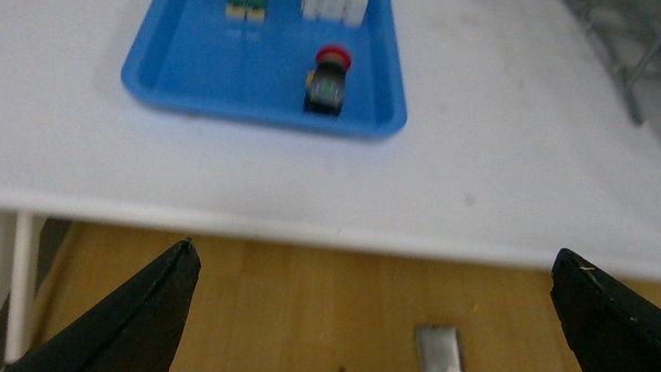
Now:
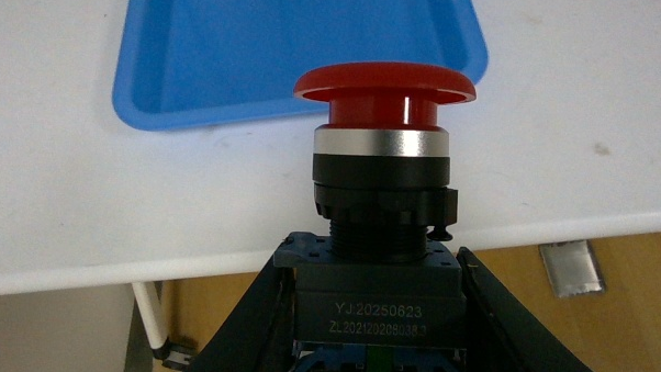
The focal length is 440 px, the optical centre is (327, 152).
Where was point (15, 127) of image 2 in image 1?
[18, 74]
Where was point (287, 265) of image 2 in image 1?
on the gripper
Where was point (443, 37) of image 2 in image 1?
[377, 100]
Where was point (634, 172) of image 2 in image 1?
[488, 219]
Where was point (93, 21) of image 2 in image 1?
[108, 15]
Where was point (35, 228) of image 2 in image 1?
[17, 154]
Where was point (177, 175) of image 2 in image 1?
[154, 142]
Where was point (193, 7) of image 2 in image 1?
[194, 29]
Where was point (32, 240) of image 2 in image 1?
[12, 162]
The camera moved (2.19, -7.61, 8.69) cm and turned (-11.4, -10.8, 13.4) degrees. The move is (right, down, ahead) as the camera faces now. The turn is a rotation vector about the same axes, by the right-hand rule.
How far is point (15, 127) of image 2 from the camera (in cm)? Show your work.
Same point in image 1: (18, 74)
Lens distortion: small
Corrected for the turn = (18, 74) rotated by (11.4, 10.8, -13.4) degrees = (101, 55)
Disparity in x = 101 - 15 = 86 px
Pixels from centre = 101 - 327 = -226 px
Depth = (focal length × move right - pixels from centre × move ahead) / disparity = (440 × 2.19 - (-226) × 8.69) / 86 = (963.6 - (-1963.94)) / 86 = 2927.54 / 86 = 34.0 cm
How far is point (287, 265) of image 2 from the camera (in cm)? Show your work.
Same point in image 1: it moves with the camera, so can't triangulate
Depth ≈ 8.6 cm
